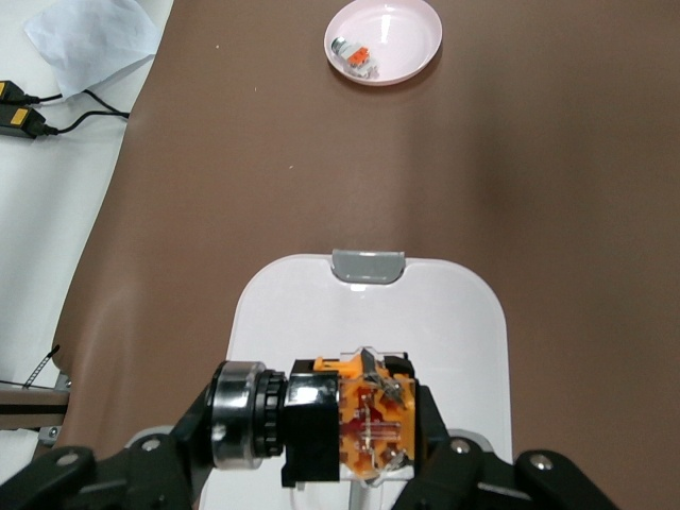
Who is nearer to the camera, the switch at (340,420) or the box lid at (373,309)? Tell me briefly.

The switch, it seems.

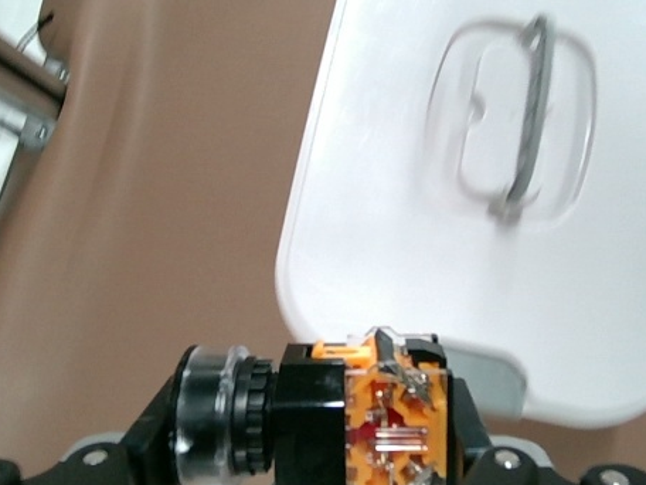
Who is nearer to the camera, the orange switch at (356,424) or point (404,182)? Tell me briefly.

The orange switch at (356,424), it seems.

